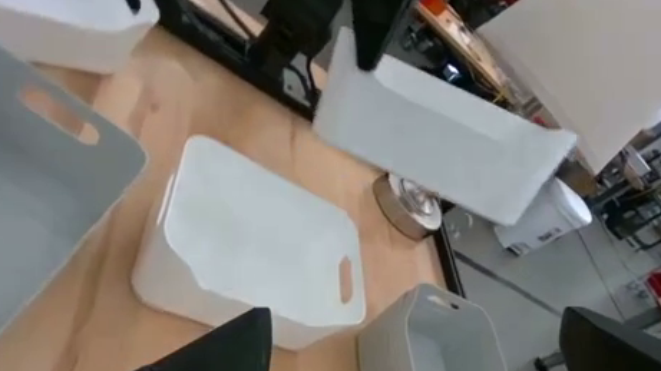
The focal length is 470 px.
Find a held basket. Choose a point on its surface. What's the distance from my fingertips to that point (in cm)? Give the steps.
Where the fingertips would meet: pixel (417, 324), depth ≈ 10.9 cm
Held basket: pixel (442, 122), depth ≈ 33.5 cm
Ahead = object depth − fingertip depth = 33.5 − 10.9 = 22.6 cm
Right of the fingertips ≈ 4.0 cm
Down from the fingertips ≈ -10.7 cm
Distance = √(ahead² + right² + down²) = √(22.6² + 4.0² + (-10.7)²) = 25.3 cm
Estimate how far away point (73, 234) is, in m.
0.360
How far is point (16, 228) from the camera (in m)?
0.332
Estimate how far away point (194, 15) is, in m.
0.614
